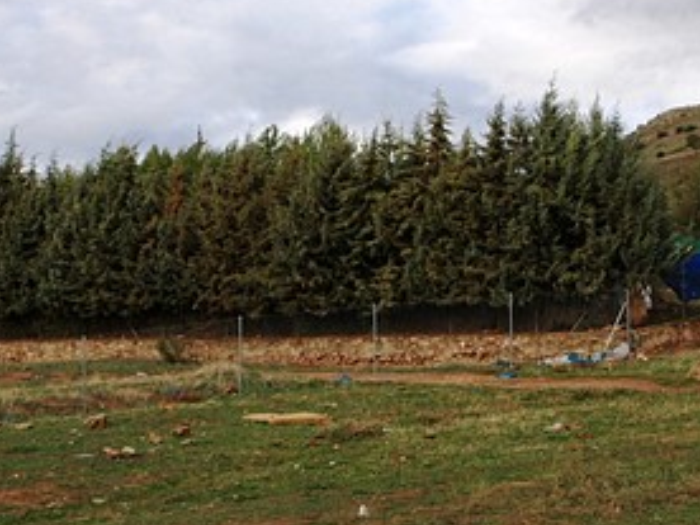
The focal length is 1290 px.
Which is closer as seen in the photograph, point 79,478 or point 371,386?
point 79,478

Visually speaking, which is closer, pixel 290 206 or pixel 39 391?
pixel 39 391

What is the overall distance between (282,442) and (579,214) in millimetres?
18000

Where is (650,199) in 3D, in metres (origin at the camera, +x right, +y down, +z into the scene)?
(8.51, -1.79, 36.16)

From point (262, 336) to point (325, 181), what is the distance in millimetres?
5572

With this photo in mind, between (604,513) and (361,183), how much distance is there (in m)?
29.2

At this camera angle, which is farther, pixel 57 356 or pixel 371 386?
pixel 57 356

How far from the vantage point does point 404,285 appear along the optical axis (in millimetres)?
38913

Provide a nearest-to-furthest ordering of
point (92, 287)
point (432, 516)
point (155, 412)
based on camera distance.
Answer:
point (432, 516) → point (155, 412) → point (92, 287)

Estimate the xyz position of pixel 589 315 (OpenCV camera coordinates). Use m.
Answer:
(6.89, 1.53, 36.83)

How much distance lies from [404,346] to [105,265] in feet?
43.3

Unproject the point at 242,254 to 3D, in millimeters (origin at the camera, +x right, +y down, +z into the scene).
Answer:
(-3564, -252, 43373)

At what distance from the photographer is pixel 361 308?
40.1 meters

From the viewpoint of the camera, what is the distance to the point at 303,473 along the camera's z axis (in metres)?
17.7

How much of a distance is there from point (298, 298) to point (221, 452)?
2152cm

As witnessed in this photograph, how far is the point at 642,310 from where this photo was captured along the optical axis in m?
37.3

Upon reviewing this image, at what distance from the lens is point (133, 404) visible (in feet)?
93.4

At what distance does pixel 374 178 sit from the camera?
135ft

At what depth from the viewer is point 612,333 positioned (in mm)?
33050

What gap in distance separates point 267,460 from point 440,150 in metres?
22.2

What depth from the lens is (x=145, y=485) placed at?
17.6 m

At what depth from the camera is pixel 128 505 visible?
16.3 metres

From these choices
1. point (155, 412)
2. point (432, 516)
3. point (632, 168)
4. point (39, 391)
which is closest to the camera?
point (432, 516)
